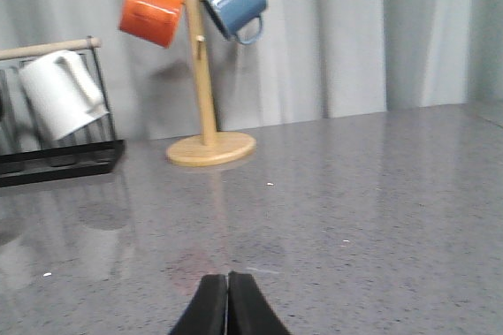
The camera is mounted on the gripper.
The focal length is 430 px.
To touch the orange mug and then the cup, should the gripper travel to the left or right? Left.
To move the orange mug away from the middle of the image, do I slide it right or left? Left.
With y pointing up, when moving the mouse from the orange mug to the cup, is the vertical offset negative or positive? Negative.
